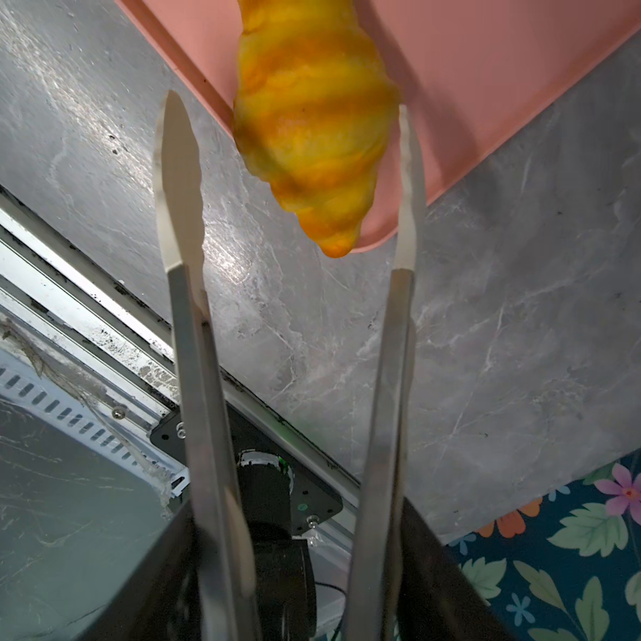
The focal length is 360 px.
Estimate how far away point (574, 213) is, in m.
0.245
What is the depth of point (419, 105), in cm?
20.5
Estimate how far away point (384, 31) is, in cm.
18.8
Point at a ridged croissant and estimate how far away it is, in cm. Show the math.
Position in the image: (318, 94)
Opposite edges: (233, 123), (389, 130)
Span in pixels = √((389 - 233)² + (130 - 123)²) = 156 px
Physical span ≈ 7.4 cm
Distance from the camera = focal length · physical span / span in pixels = 360 · 7.4 / 156 = 17.1 cm
